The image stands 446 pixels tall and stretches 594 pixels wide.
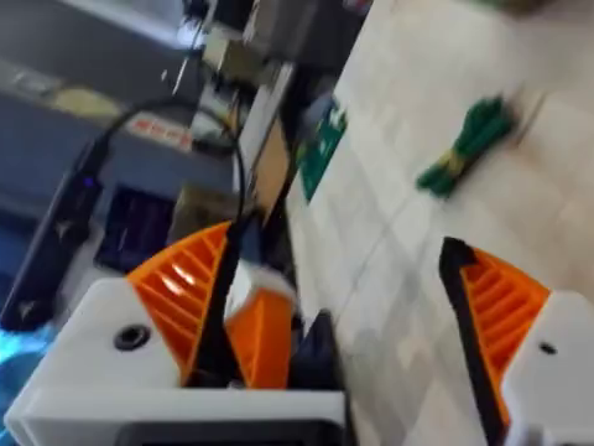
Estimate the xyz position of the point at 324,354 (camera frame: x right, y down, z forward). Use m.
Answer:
(0.034, 0.156, 0.538)

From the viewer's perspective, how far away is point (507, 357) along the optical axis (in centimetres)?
15.1

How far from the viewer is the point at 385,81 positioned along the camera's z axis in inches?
25.38

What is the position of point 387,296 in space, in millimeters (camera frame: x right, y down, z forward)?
(93, 75, 458)

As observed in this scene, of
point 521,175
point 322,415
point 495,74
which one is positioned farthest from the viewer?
point 495,74

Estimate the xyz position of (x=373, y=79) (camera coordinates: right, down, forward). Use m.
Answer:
(0.118, -0.222, 0.692)

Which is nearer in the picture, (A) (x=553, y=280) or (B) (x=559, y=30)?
(A) (x=553, y=280)

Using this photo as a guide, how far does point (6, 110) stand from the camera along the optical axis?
114.78 inches

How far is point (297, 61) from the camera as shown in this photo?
1.71 metres

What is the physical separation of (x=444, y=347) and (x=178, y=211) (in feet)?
4.28

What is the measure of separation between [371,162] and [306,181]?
0.888 feet

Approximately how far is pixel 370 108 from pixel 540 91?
351 mm

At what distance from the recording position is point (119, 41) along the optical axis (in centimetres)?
449.9

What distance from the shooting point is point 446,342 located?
1.150 feet

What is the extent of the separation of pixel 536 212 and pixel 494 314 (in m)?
0.17

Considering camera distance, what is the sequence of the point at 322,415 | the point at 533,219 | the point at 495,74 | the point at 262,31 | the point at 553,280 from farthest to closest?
the point at 262,31 > the point at 495,74 > the point at 533,219 > the point at 553,280 > the point at 322,415

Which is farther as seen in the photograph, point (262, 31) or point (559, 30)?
point (262, 31)

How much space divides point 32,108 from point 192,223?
82.60 inches

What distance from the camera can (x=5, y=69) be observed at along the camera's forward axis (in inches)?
121.71

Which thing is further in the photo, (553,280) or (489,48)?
(489,48)

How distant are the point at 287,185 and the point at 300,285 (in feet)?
2.65

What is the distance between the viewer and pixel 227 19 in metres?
5.15

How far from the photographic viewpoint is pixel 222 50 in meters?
2.52
